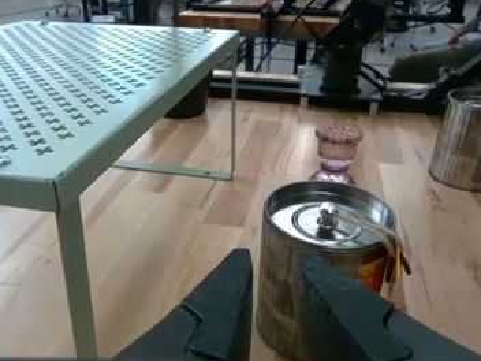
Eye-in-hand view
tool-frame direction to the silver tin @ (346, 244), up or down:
down
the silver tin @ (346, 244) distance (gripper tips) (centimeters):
13.2
